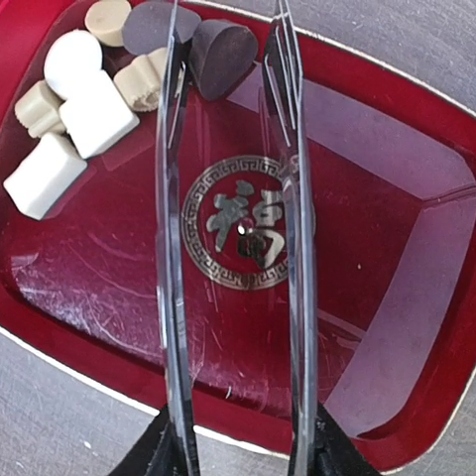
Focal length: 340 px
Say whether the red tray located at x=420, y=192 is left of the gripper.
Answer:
no
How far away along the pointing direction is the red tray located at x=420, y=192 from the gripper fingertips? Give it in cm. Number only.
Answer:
7.0
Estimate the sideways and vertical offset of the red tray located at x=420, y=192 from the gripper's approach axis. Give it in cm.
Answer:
8.2 to the right and 5.0 up
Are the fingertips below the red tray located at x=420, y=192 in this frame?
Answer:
yes
